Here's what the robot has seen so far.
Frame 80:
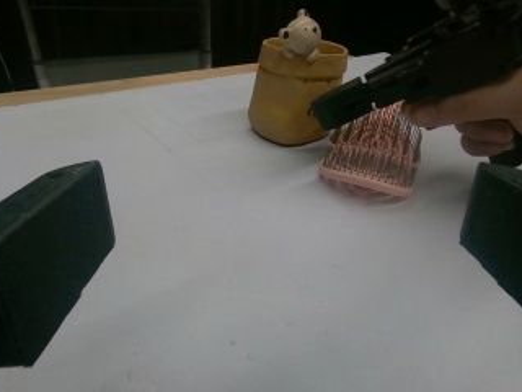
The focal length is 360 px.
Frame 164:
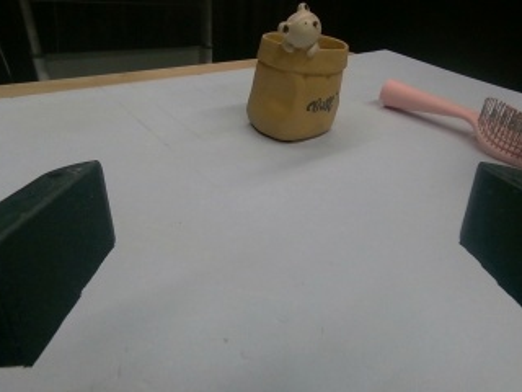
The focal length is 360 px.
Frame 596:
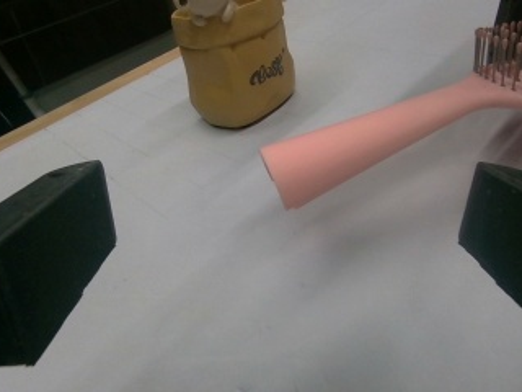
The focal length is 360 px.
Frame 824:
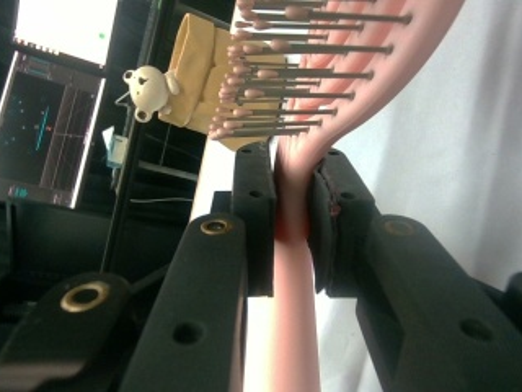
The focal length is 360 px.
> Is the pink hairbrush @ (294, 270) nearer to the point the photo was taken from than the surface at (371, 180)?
Yes
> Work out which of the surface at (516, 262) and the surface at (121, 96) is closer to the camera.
The surface at (516, 262)
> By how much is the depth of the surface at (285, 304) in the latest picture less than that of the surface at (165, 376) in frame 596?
1.5 inches
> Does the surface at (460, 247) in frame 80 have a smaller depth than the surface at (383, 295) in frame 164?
No
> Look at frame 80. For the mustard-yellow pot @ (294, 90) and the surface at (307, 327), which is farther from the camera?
The mustard-yellow pot @ (294, 90)
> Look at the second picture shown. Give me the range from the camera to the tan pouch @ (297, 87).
Approx. 11.1 inches
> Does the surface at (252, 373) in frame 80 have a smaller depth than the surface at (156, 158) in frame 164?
Yes
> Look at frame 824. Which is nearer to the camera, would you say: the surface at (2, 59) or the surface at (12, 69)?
The surface at (12, 69)
